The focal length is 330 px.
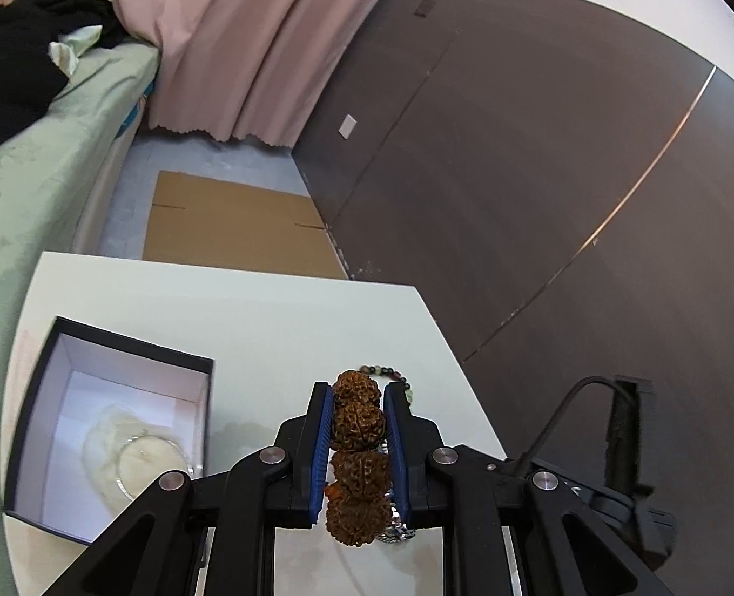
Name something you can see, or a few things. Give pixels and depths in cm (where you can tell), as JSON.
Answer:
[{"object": "brown seed-bead bracelet", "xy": [357, 461]}, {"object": "open black box", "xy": [43, 378]}, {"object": "thin bangle", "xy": [155, 461]}, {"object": "white table", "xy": [256, 319], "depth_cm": 27.7}]

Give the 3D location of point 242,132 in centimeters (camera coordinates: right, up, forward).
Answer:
(-58.0, 78.4, 134.9)

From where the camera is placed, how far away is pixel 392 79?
1.02 m

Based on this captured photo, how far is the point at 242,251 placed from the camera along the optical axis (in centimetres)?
97.2

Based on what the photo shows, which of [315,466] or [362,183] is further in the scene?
[362,183]

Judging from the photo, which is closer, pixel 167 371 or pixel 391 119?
pixel 167 371

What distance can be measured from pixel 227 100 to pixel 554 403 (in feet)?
5.08

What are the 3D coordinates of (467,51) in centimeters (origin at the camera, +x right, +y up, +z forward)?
(30.6, 74.0, 76.0)

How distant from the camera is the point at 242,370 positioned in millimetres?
238

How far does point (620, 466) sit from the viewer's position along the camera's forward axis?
13.7 centimetres

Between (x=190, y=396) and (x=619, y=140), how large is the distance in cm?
78.6

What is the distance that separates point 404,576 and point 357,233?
1.04 metres

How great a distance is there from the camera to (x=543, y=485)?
0.199 ft

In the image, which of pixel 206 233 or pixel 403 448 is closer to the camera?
pixel 403 448

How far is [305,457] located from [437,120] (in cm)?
99.2

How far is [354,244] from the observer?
1.14 metres

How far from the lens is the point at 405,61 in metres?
0.97

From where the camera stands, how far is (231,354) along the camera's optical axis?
0.24 m
